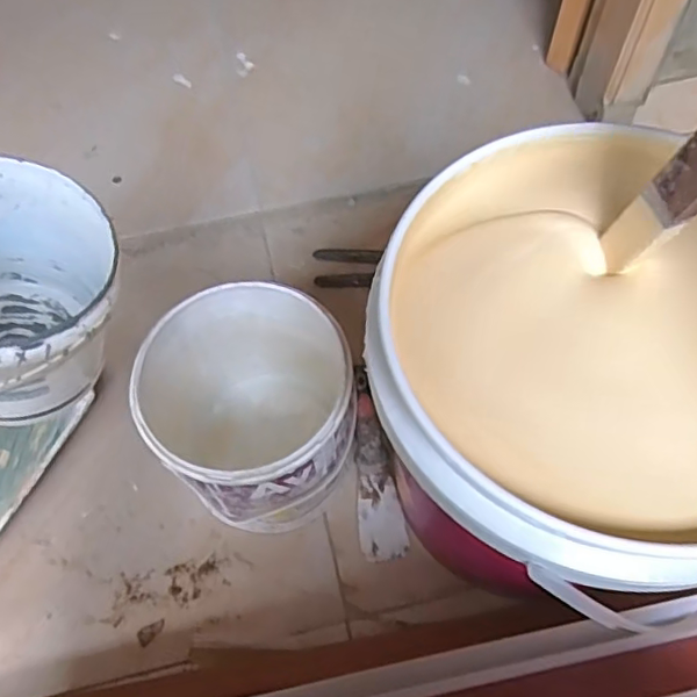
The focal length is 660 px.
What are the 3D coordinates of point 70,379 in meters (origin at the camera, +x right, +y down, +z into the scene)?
(-0.173, 0.019, 0.410)

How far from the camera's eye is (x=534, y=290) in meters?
0.424

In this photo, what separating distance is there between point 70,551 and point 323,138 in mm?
583

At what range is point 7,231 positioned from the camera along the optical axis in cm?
41.9

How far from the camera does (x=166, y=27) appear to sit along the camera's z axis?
39.76 inches

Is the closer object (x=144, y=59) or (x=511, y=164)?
(x=511, y=164)

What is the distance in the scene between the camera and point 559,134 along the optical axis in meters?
0.458

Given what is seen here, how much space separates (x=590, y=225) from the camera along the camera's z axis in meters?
0.451

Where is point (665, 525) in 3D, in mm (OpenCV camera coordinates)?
(171, 96, 356)

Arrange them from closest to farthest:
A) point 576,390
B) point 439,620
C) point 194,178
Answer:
point 576,390 → point 439,620 → point 194,178

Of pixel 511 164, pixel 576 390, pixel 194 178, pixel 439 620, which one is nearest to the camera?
pixel 576 390

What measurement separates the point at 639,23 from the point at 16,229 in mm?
681

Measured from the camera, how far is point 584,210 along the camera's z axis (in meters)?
0.455

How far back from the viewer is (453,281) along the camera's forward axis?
0.424m

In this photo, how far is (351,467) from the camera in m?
0.673

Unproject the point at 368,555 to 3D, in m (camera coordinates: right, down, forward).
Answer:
(0.020, 0.201, 0.639)

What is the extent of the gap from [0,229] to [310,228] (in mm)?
453

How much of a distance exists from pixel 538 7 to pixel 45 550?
99.1 centimetres

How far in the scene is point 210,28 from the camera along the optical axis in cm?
99.7

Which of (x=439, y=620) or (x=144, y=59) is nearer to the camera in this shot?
(x=439, y=620)

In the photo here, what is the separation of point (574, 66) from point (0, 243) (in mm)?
779

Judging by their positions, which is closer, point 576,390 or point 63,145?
point 576,390

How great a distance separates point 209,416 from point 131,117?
1.543 ft
